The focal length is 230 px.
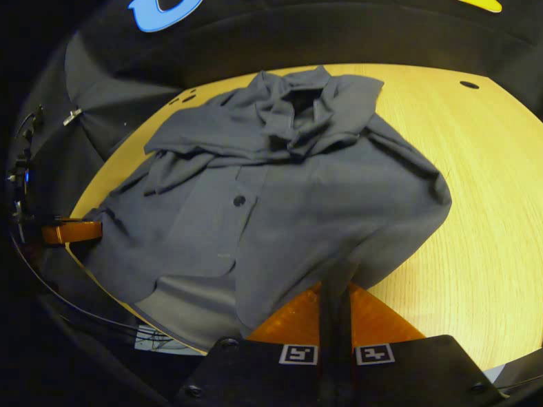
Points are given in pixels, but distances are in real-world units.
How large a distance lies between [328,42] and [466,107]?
42.0cm

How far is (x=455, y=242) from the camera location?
0.137 m

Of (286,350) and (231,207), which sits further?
(231,207)

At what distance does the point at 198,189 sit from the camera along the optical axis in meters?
0.280

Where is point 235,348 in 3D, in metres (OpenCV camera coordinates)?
(-0.020, 0.067, 0.072)

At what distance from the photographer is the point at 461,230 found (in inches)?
5.55

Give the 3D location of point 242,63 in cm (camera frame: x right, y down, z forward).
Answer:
(-13.1, -50.3, 58.4)

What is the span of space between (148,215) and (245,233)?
0.577 feet

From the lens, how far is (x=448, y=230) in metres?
0.146

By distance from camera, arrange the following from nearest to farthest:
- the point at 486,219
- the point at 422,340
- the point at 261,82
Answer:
the point at 422,340, the point at 486,219, the point at 261,82

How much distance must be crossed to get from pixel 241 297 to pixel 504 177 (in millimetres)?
320

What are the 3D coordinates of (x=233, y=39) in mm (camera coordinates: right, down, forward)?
(-159, -538, 482)

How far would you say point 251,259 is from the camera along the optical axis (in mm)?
195

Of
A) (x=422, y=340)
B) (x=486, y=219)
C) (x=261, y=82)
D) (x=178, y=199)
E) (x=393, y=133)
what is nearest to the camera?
(x=422, y=340)

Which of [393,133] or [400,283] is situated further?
[393,133]

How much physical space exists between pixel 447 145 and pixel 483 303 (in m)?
0.223

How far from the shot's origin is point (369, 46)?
41.2 centimetres

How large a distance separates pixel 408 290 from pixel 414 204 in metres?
0.091

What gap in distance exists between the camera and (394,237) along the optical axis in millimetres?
158

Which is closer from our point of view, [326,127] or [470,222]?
[470,222]

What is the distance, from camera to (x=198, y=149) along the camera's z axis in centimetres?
30.5

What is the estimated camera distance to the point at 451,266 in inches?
4.99

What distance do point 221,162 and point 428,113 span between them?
33.3cm
